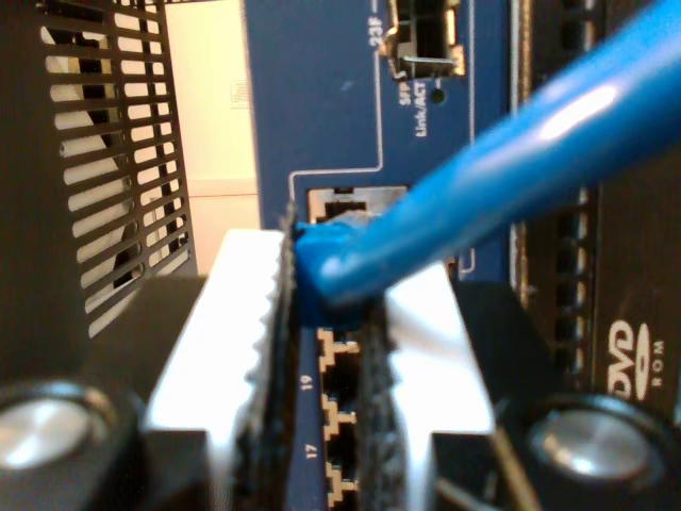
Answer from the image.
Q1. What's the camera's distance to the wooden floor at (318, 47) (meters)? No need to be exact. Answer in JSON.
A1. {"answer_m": null}

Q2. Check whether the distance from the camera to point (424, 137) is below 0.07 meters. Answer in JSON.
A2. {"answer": false}

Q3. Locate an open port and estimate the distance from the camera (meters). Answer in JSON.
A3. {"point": [356, 203], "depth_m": 0.12}

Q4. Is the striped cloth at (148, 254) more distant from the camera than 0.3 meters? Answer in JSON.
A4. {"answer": null}

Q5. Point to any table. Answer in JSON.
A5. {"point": null}

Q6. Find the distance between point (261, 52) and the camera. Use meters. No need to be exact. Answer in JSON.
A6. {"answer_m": 0.11}

